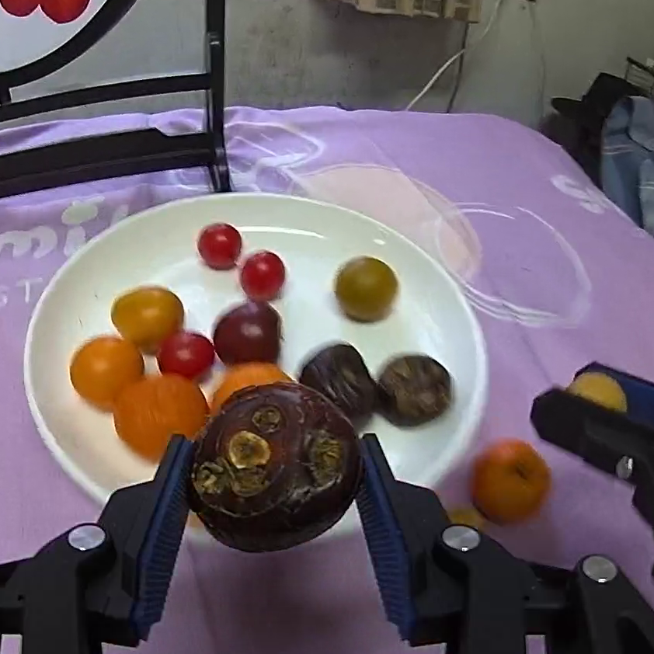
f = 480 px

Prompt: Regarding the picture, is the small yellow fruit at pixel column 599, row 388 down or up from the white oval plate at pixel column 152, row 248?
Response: down

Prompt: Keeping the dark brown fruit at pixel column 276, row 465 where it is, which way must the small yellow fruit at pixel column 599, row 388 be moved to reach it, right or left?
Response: left

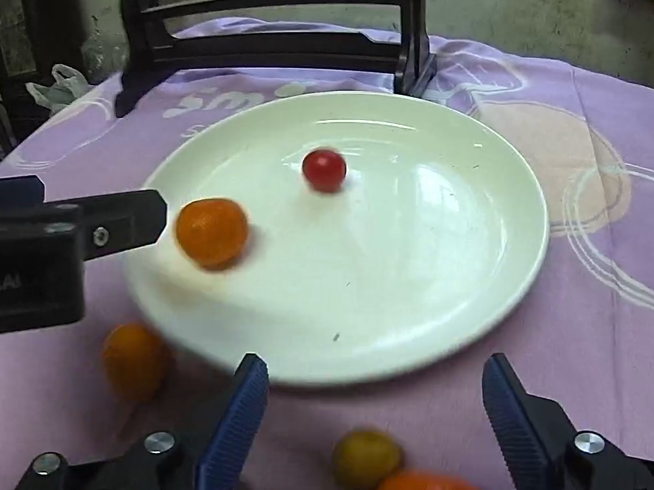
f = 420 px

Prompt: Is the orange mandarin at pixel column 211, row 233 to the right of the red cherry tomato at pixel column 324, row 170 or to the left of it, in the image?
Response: left

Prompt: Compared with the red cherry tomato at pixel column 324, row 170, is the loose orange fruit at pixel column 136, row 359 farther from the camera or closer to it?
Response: closer

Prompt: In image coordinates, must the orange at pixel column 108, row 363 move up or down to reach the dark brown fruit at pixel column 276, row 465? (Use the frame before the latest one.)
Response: down

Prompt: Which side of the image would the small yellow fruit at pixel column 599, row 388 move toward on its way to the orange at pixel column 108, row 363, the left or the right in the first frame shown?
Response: left

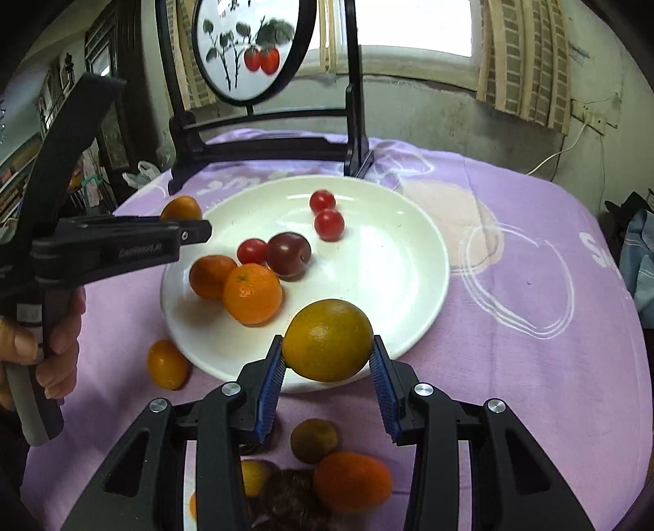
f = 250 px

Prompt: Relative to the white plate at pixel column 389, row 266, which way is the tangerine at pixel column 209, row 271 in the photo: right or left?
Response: left

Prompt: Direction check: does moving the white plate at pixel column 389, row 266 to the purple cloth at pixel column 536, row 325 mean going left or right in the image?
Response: right

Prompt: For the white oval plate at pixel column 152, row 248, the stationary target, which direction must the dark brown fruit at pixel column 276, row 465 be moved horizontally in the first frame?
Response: left

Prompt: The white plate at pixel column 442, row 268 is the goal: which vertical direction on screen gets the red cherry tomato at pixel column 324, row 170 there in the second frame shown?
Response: down

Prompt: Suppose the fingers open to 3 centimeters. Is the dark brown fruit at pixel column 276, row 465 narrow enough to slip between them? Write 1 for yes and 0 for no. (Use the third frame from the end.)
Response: 0

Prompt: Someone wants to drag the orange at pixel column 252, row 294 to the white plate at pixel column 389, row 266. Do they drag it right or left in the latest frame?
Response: right

